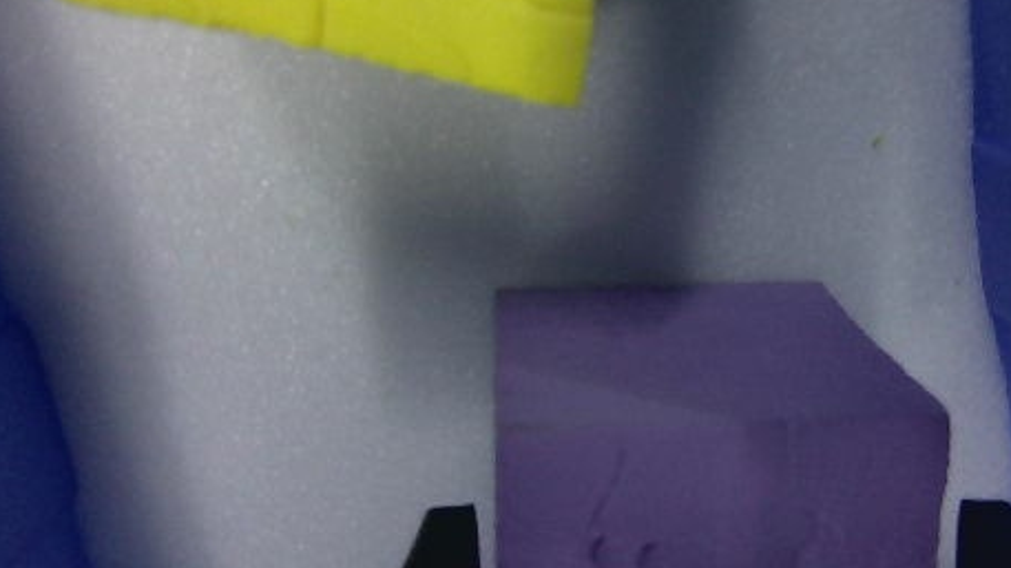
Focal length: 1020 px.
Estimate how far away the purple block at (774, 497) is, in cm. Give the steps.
True size ~ 5.7 cm
Edges: (496, 497), (943, 497)
Size in pixels = 943 - 496 = 447 px
Distance from the camera = focal length * true size / size in pixels = 1020 * 5.7 / 447 = 13.0 cm
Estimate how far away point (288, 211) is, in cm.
17.2
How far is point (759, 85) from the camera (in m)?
0.177
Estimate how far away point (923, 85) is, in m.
0.180
